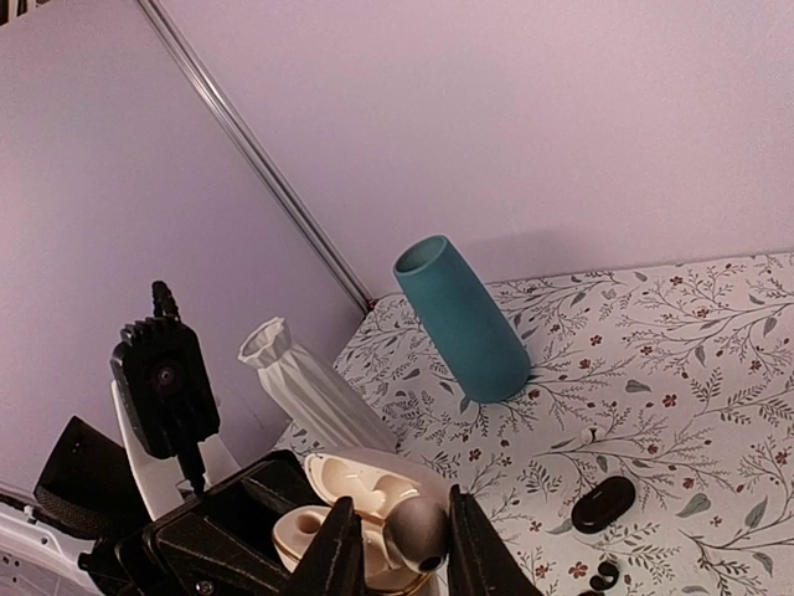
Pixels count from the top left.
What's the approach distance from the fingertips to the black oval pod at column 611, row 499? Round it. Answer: Measured along the approach axis, the fingertips are short of the black oval pod at column 611, row 499 by 15 cm.
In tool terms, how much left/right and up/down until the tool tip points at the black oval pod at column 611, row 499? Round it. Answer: Aligning the claw with the black oval pod at column 611, row 499 in the end effector's frame takes 19 cm to the right and 22 cm down.
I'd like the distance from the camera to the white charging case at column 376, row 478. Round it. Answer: The photo places the white charging case at column 376, row 478 at a depth of 11 cm.
